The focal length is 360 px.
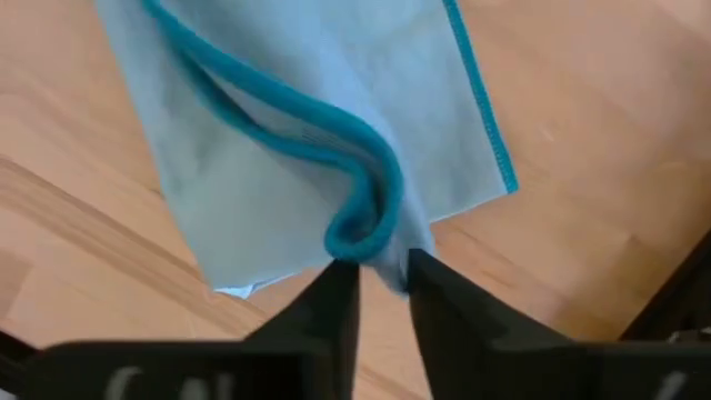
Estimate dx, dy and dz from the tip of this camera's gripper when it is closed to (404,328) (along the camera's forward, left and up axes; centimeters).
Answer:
(9.3, -1.9, -5.3)

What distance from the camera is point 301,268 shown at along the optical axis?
0.188 metres

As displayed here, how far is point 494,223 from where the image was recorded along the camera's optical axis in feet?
0.627

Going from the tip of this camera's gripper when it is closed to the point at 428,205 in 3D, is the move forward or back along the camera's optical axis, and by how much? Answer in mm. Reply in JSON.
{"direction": "forward", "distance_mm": 80}

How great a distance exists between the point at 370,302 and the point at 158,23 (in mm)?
175

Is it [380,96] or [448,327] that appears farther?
[380,96]

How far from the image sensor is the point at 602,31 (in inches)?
6.83

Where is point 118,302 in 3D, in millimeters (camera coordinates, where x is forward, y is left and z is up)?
(202, 132, -58)

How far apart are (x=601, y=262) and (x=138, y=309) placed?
0.846 ft

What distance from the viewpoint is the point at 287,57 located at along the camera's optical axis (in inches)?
6.37

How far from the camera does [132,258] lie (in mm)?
197

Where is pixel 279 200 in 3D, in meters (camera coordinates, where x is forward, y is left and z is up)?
(0.178, 0.036, 0.000)

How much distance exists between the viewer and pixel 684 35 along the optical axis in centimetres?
17.4

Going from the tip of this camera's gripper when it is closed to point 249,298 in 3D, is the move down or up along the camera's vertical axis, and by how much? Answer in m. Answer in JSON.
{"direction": "down", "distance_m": 0.036}

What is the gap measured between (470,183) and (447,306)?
0.128 metres

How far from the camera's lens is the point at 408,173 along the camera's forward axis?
18.5 cm

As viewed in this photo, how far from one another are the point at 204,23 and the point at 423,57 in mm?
104

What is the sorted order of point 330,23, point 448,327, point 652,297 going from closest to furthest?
point 448,327
point 330,23
point 652,297

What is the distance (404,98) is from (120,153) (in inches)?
5.88

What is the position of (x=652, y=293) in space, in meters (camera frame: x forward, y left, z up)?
(0.197, -0.165, -0.051)

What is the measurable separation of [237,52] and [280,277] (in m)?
0.112

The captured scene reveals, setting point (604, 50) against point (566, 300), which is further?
point (566, 300)

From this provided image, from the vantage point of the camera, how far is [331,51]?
6.76 inches

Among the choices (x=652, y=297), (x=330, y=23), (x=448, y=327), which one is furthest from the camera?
(x=652, y=297)

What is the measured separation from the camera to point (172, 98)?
174 mm

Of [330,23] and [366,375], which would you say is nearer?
[330,23]

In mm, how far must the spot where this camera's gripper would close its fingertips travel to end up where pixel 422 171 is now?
87
